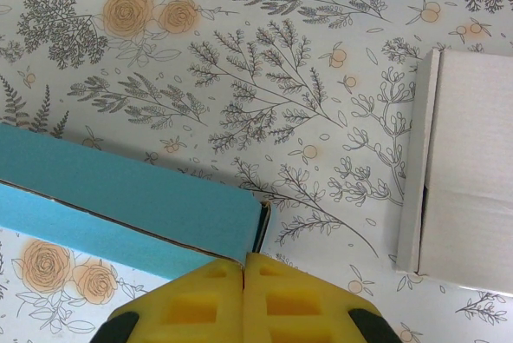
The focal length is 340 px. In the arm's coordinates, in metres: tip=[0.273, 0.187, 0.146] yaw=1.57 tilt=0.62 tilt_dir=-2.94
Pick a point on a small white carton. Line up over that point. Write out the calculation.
Small white carton: pixel (470, 171)
Going straight down, the gripper lands at: (269, 231)
Gap right in the image: about 0.113 m
Gap up in the image: about 0.034 m
Image right, in the arm's axes = (cos(yaw), sin(yaw)) = (cos(1.57), sin(1.57)) = (0.001, 1.000)
Image up, in the arm's axes = (-sin(yaw), cos(yaw)) = (-1.000, 0.001)
Move = gap right * image right + gap up * image up = 0.113 * (0.001, 1.000) + 0.034 * (-1.000, 0.001) = (-0.034, 0.113) m
Goal = tip + move = (0.273, 0.187) + (-0.034, 0.113) = (0.239, 0.300) m
Distance to move = sqrt((-0.034)^2 + 0.113^2) = 0.118 m
Lined up before moving (within 0.02 m)? 0.118 >= 0.02, so no
